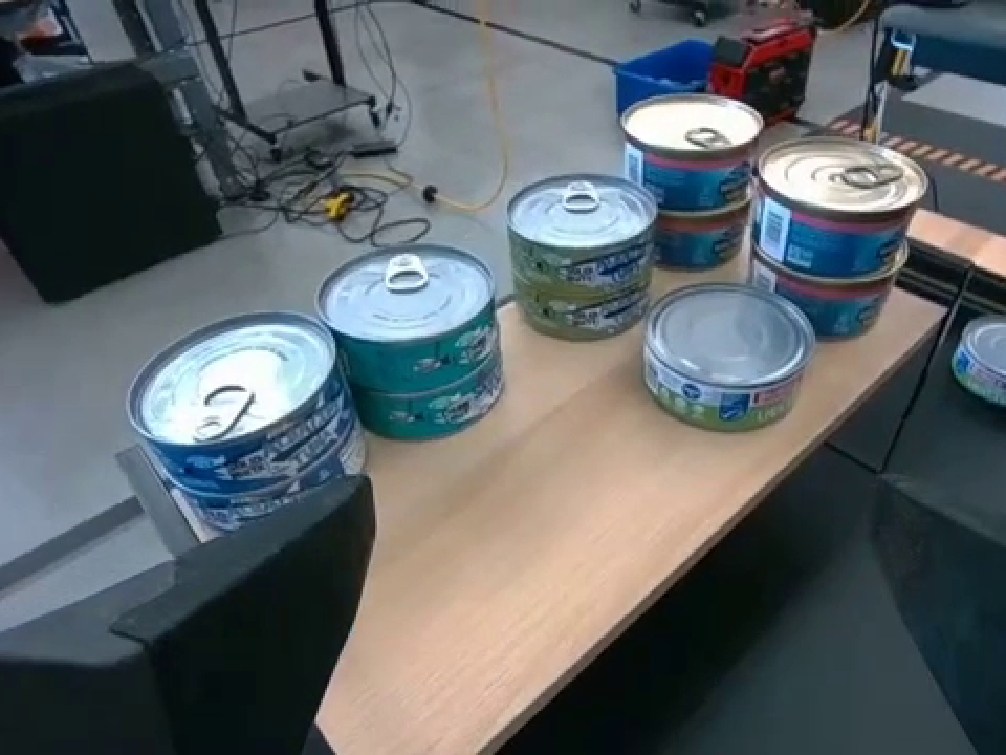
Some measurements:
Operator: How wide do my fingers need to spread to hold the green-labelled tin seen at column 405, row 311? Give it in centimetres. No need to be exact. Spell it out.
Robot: eight centimetres
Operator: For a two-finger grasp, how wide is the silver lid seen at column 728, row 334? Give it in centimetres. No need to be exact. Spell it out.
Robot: eight centimetres
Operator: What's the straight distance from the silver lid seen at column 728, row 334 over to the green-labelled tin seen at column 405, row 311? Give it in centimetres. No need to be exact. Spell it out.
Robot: sixteen centimetres
